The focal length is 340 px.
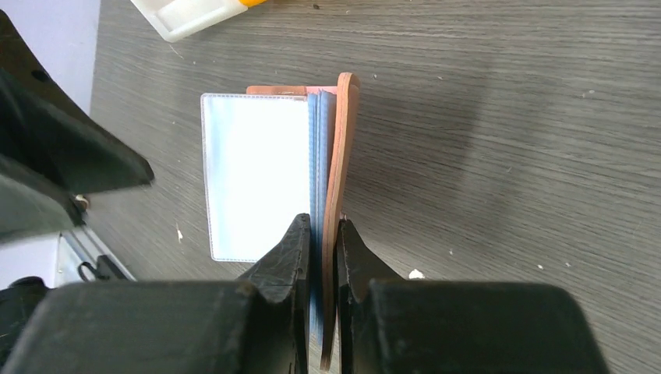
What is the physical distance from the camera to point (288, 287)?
0.238ft

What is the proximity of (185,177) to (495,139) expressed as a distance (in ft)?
1.023

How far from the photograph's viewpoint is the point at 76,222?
13.2 cm

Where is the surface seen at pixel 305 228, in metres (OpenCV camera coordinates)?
(-0.010, 0.015, 0.124)

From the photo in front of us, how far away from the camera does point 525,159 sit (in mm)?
171

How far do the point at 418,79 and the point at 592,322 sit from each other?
19.2 centimetres

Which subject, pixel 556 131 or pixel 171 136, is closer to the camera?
pixel 556 131

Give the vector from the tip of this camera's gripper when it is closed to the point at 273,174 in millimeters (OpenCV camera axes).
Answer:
(-28, -24, 30)

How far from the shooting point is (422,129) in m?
0.204

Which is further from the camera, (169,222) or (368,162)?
(169,222)

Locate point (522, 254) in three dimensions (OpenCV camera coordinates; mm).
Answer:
(98, 34, 173)

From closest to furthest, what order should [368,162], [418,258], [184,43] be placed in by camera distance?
[418,258] → [368,162] → [184,43]

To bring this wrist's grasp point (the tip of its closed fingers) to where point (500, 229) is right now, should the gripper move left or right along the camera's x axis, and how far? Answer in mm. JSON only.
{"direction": "right", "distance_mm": 93}

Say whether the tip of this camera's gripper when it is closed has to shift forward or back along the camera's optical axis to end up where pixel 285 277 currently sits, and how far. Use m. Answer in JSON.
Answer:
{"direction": "back", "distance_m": 0.067}

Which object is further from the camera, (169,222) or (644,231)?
(169,222)

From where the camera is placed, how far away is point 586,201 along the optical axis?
157 millimetres

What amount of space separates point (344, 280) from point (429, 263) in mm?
133

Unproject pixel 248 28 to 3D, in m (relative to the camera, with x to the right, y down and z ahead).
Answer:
(-0.075, -0.143, 0.299)

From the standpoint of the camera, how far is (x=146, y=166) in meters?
0.169

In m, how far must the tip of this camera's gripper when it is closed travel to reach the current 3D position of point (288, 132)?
0.054

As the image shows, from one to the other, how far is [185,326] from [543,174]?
18.1cm

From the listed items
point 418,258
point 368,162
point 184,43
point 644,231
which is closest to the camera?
point 644,231

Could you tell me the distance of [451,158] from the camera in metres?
0.194

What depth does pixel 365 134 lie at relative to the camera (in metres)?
0.229

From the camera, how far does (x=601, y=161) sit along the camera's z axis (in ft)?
0.502

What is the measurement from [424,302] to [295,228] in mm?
95
